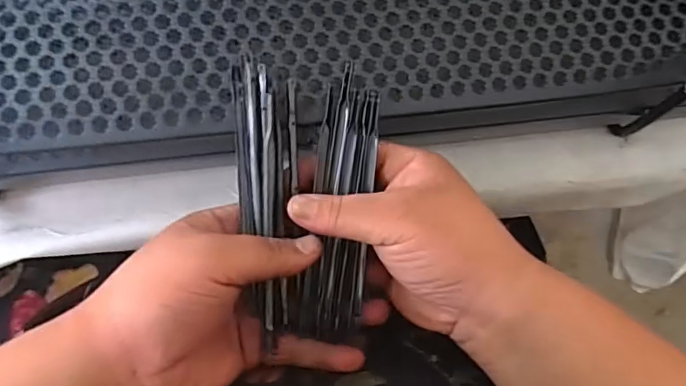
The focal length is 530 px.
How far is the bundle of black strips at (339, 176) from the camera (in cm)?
28.2
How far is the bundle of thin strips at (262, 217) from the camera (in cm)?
27.7
